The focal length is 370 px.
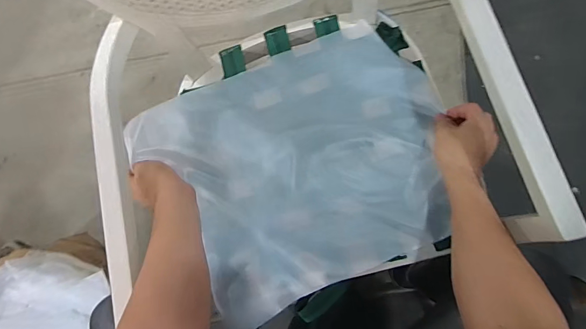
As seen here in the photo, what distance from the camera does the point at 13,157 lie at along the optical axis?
49.92 inches

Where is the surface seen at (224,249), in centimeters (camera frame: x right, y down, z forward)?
(-12.1, 15.1, 65.1)

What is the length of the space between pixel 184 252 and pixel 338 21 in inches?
19.42

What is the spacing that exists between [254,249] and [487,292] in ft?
1.210

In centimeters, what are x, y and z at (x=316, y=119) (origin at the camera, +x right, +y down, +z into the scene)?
(4.2, -8.0, 65.7)

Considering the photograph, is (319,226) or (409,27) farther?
(409,27)

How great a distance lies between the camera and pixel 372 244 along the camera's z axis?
2.000 feet

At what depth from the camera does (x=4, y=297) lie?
0.952 metres

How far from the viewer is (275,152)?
65.7 centimetres

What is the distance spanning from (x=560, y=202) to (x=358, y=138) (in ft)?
1.024

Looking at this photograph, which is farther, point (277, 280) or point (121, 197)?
point (277, 280)

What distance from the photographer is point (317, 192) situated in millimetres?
636

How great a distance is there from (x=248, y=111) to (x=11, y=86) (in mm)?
1026

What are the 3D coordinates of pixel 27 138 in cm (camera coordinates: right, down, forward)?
(-89.9, -8.5, 126.6)

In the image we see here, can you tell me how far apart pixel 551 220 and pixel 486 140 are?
159 millimetres

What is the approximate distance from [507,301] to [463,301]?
0.055m

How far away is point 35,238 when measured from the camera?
3.914 feet

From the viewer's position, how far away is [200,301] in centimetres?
44.6

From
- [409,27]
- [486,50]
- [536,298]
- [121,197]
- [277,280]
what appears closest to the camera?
[536,298]

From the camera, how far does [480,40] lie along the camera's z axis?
457 millimetres

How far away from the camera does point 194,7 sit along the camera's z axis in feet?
1.897

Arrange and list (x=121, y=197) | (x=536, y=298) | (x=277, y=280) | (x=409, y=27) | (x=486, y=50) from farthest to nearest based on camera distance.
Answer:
(x=409, y=27) > (x=277, y=280) > (x=121, y=197) > (x=486, y=50) > (x=536, y=298)
